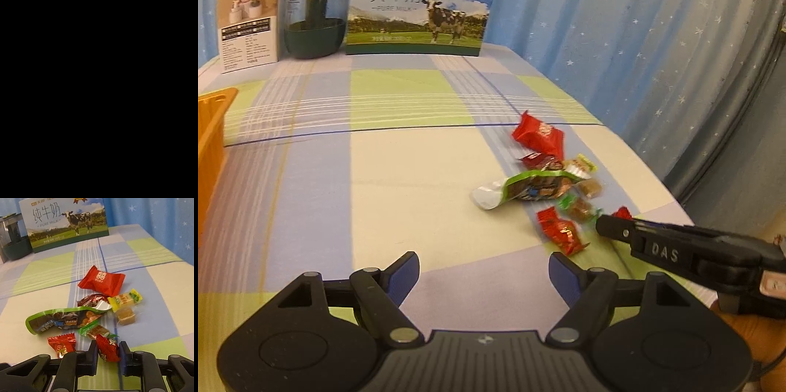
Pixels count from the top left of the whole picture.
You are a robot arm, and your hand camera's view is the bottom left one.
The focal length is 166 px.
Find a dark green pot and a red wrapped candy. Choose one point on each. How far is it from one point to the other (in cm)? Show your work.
Dark green pot: pixel (15, 241), depth ≈ 50.4 cm
Red wrapped candy: pixel (107, 349), depth ≈ 13.3 cm
Gap in the image plane ≈ 43.5 cm
Depth gap = 50.4 - 13.3 = 37.1 cm
Total distance = √(gap in the image plane² + depth gap²) = √(43.5² + 37.1²) = 57.2 cm
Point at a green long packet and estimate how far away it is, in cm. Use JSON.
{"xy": [62, 321], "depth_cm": 20.5}
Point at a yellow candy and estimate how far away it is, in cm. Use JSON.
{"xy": [124, 299], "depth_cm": 23.3}
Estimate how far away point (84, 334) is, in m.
0.198
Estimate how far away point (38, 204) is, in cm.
42.8
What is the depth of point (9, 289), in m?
0.351
